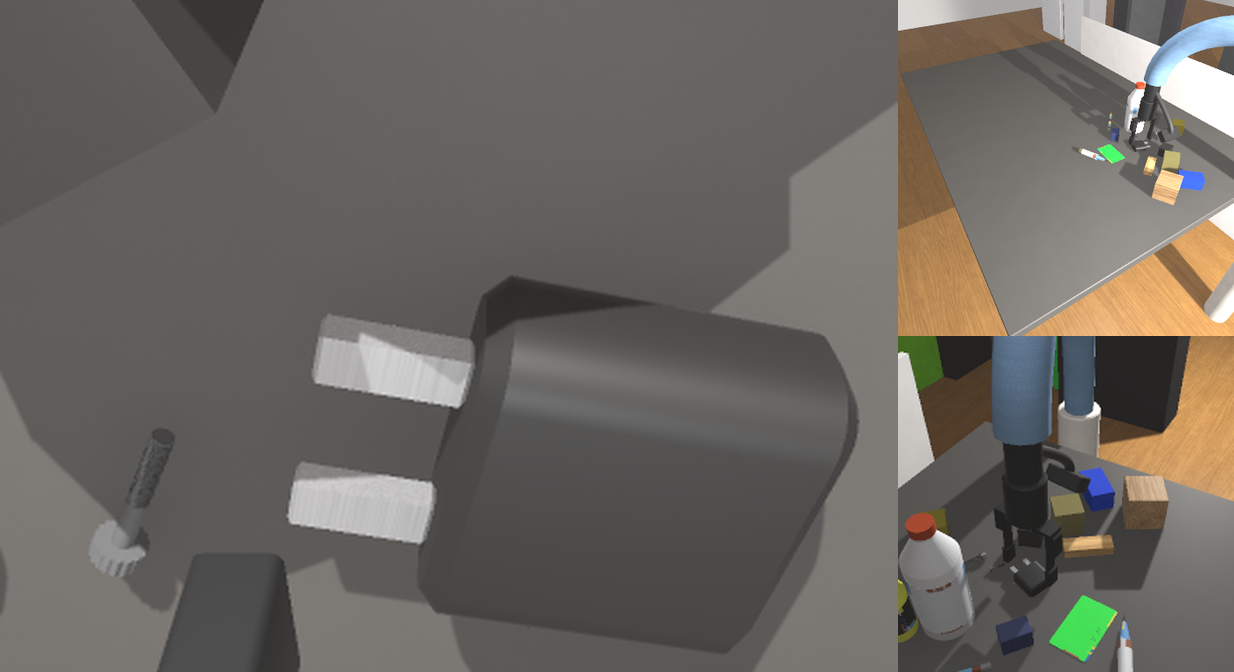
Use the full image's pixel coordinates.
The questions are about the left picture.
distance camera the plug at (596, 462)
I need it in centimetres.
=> Approx. 11.7cm
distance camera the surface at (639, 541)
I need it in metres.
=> Approx. 0.124m
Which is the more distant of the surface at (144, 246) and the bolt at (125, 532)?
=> The bolt at (125, 532)
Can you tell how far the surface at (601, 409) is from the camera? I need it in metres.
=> Approx. 0.113m
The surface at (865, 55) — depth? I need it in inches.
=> Approx. 4.3in
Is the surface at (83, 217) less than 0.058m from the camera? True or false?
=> False
